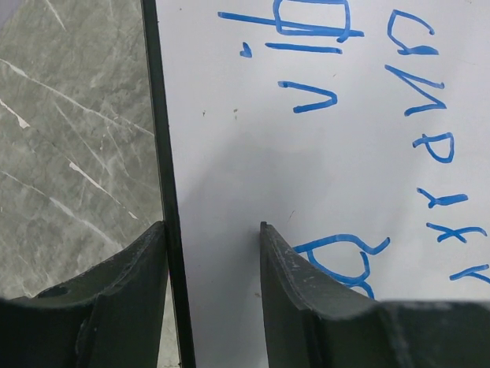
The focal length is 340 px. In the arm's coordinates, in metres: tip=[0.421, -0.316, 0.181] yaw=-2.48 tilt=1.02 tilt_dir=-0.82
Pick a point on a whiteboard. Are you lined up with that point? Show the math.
Whiteboard: at (356, 108)
Spot straight below the gripper: (217, 231)
Error right in the picture ≈ 0.069 m
Error up in the picture ≈ 0.067 m
Picture right, in the arm's axes = (cos(yaw), sin(yaw)) = (cos(-2.48), sin(-2.48)) = (-0.789, -0.614)
Picture up, in the arm's axes = (-sin(yaw), cos(yaw)) = (0.614, -0.789)
Move = error right * picture right + error up * picture up = 0.069 * (-0.789, -0.614) + 0.067 * (0.614, -0.789) = (-0.013, -0.095) m
Target = tip + move = (0.421, -0.316) + (-0.013, -0.095) = (0.408, -0.411) m
Length of the move = sqrt((-0.013)^2 + (-0.095)^2) = 0.096 m
Lined up (within 0.02 m)? 0.096 >= 0.02, so no
